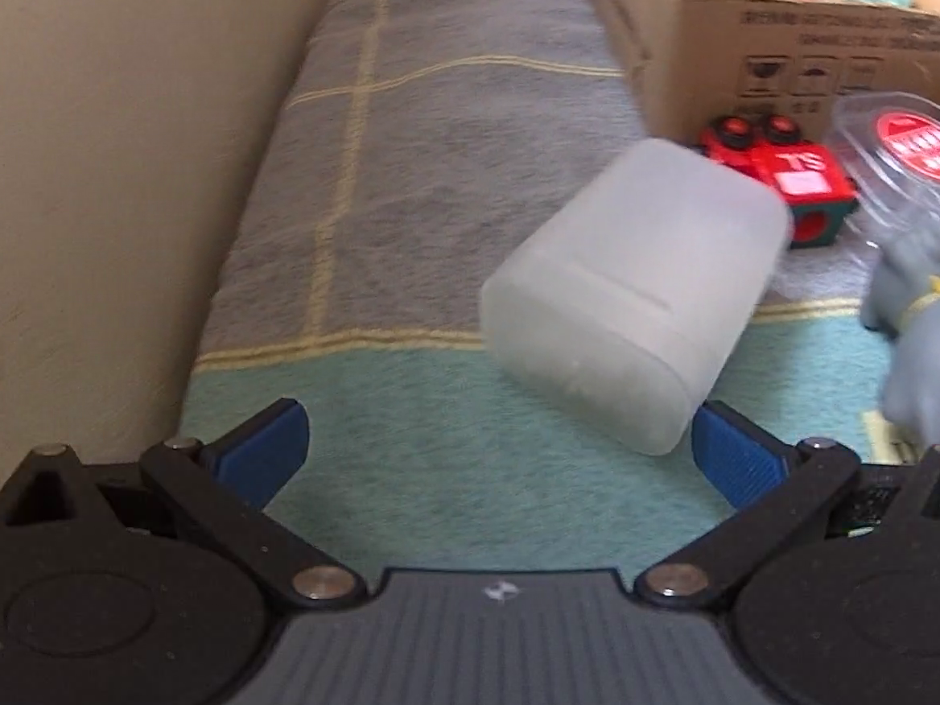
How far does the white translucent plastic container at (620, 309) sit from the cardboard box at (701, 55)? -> 11.2 cm
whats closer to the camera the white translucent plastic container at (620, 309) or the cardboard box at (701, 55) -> the white translucent plastic container
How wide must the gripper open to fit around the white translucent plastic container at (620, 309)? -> 5.9 cm
